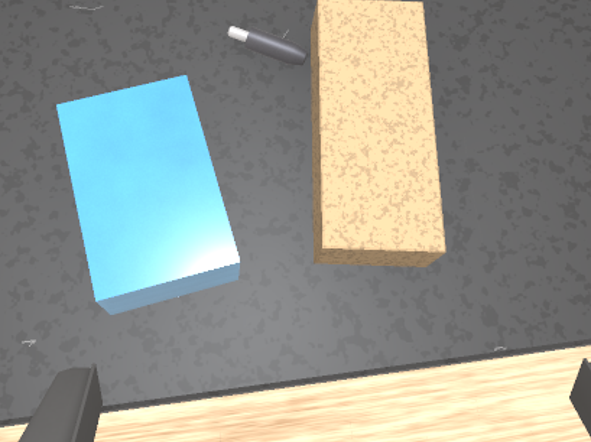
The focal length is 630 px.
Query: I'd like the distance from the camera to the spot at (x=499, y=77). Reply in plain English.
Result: Its depth is about 13.0 inches.
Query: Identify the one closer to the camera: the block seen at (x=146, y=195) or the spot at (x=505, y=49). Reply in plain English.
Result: The block seen at (x=146, y=195), it seems.
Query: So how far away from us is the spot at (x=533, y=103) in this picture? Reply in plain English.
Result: It's roughly 12.9 inches from the lens.
